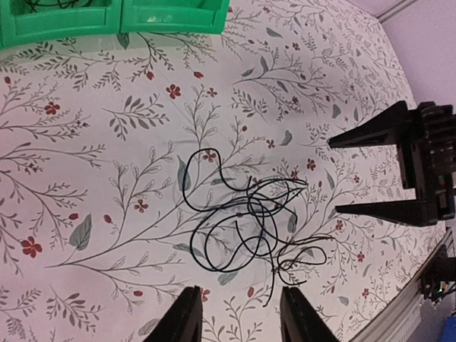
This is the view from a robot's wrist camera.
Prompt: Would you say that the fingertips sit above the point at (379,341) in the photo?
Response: yes

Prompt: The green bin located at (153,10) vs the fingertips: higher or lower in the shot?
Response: higher

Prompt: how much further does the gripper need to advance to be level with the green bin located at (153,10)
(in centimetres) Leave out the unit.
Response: 20.4

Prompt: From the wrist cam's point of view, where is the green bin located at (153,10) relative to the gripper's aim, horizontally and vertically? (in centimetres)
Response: left by 9.0; up by 13.6

